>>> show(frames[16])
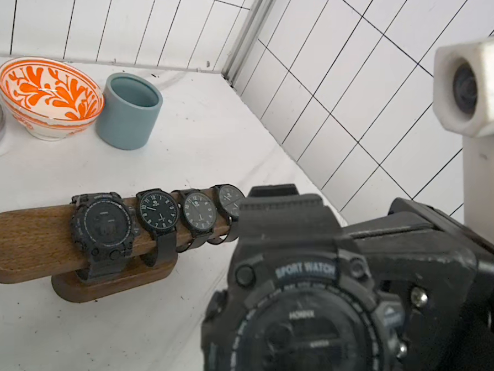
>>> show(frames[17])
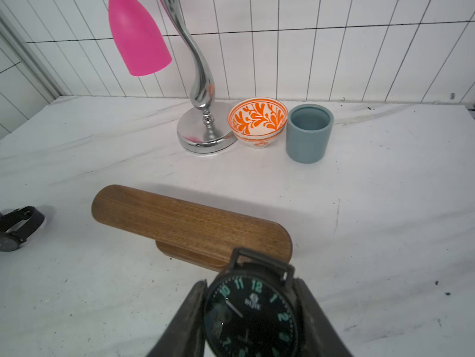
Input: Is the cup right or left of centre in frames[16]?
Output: Left.
